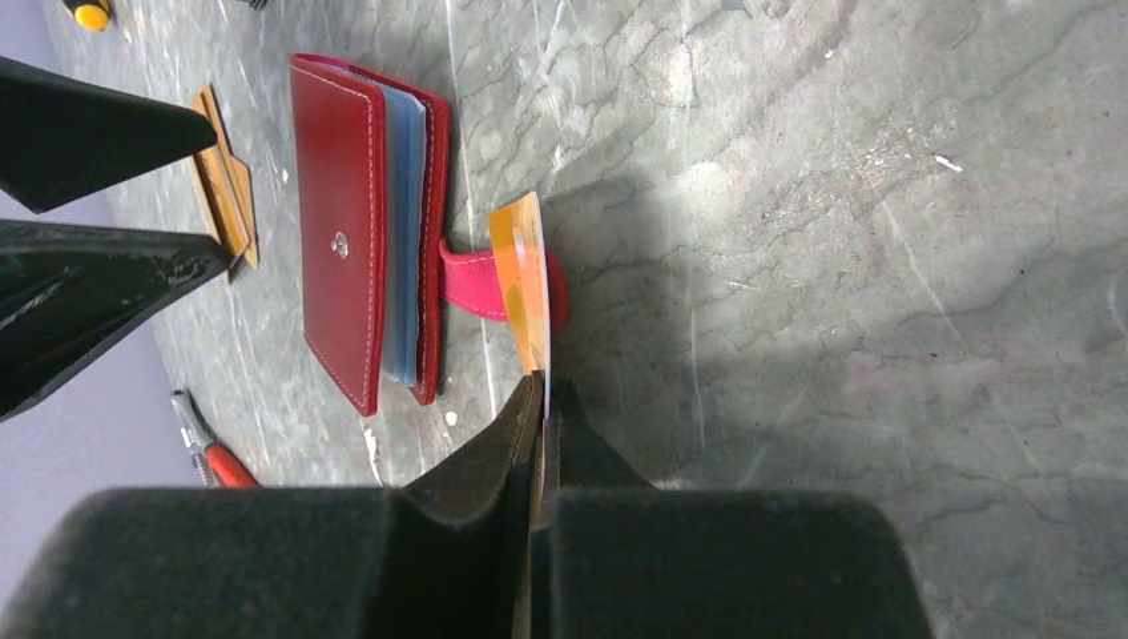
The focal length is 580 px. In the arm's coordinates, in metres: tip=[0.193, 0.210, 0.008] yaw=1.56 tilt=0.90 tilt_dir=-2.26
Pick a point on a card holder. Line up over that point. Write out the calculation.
Card holder: at (362, 252)
Spot straight below the gripper: (572, 380)
Error right in the image ≈ -0.063 m
Error up in the image ≈ 0.028 m
Image right, in the arm's axes = (cos(yaw), sin(yaw)) = (cos(1.56), sin(1.56)) = (0.011, 1.000)
Image up, in the arm's axes = (-sin(yaw), cos(yaw)) = (-1.000, 0.011)
Move = error right · image right + error up · image up = -0.063 · (0.011, 1.000) + 0.028 · (-1.000, 0.011) = (-0.029, -0.063) m
Target = tip + move = (0.193, 0.210) + (-0.029, -0.063) = (0.164, 0.147) m
Length of the move = √((-0.029)² + (-0.063)²) = 0.069 m
Lined up before moving (within 0.02 m)? 0.069 ≥ 0.02, so no
